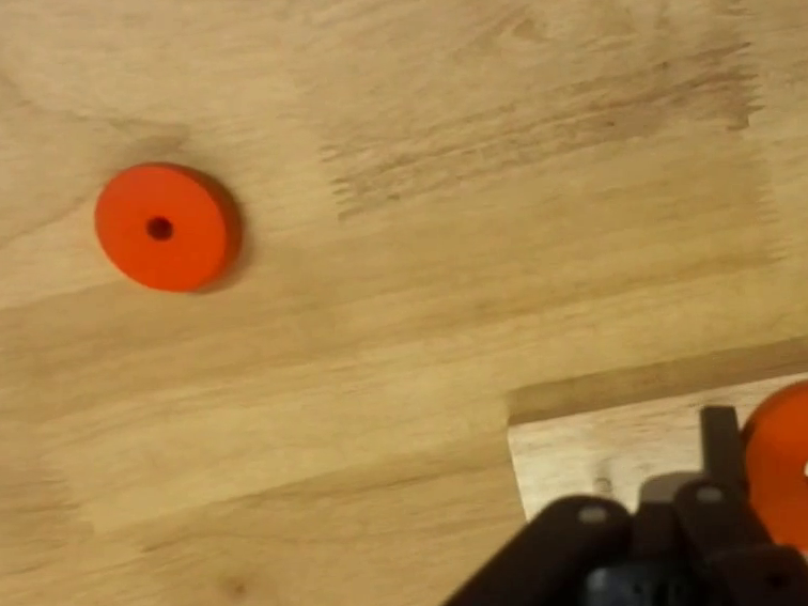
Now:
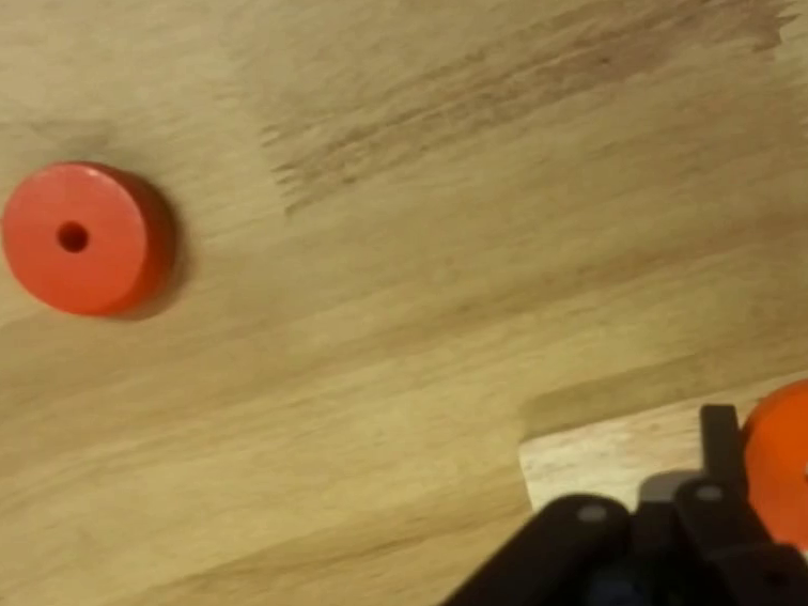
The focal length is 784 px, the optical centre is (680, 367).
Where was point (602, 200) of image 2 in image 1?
[599, 233]
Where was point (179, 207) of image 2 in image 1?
[244, 205]
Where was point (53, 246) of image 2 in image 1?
[143, 234]
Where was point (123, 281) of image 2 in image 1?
[199, 267]
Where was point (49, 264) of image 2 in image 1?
[138, 248]
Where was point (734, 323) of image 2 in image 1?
[690, 334]
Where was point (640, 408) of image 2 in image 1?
[614, 391]
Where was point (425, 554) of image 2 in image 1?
[438, 487]
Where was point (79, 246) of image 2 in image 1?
[164, 236]
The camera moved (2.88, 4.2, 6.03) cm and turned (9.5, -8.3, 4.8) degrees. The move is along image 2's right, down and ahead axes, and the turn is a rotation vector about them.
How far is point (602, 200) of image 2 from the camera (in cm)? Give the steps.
Match in image 1: (599, 233)
Lens distortion: small
Corrected for the turn = (599, 233) rotated by (-9.5, 8.3, -4.8) degrees = (708, 367)
Disparity in y = 367 - 200 = 167 px
Pixels from centre = 367 - 367 = 0 px
Depth = (focal length * move down - pixels from centre * move ahead) / disparity = (784 * 4.2 - 0 * 6.03) / 167 = (3292.8 - 0) / 167 = 3292.8 / 167 = 19.7 cm
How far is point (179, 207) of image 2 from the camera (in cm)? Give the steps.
Match in image 1: (244, 205)
Lens distortion: small
Corrected for the turn = (244, 205) rotated by (-9.5, 8.3, -4.8) degrees = (382, 373)
Disparity in x = 382 - 179 = 203 px
Pixels from centre = 382 - 680 = -298 px
Depth = (focal length * move right - pixels from centre * move ahead) / disparity = (784 * 2.88 - (-298) * 6.03) / 203 = (2257.92 - (-1796.94)) / 203 = 4054.86 / 203 = 20.0 cm
